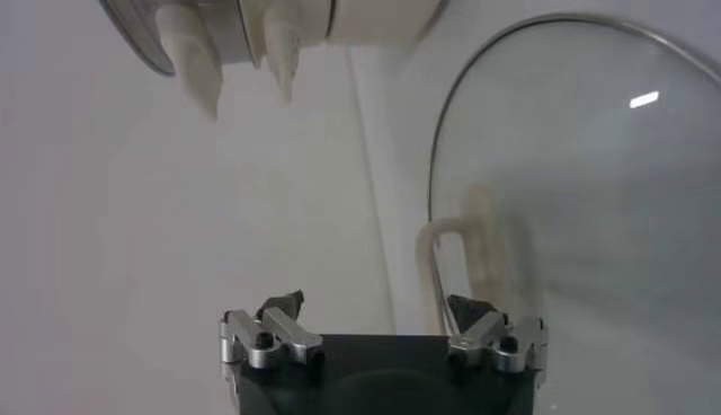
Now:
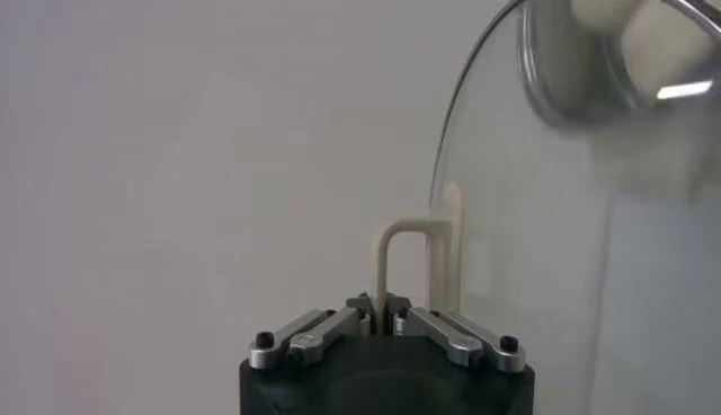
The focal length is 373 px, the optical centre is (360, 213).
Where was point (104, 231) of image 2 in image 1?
out of view
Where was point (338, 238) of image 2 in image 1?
[112, 254]
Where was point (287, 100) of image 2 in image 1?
[28, 124]
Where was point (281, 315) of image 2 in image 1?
[62, 354]
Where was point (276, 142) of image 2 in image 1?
[23, 168]
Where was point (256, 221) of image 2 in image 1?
[12, 257]
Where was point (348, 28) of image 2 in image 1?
[83, 48]
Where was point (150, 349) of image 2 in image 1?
out of view
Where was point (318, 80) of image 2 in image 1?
[60, 100]
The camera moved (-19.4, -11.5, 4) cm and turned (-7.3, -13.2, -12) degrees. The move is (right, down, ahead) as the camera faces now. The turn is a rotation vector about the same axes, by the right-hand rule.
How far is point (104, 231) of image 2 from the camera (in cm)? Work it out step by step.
In image 1: out of view, so can't triangulate
Depth by eye: about 60.5 cm
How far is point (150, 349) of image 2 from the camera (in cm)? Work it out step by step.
In image 1: out of view, so can't triangulate
Depth by eye: about 62.4 cm
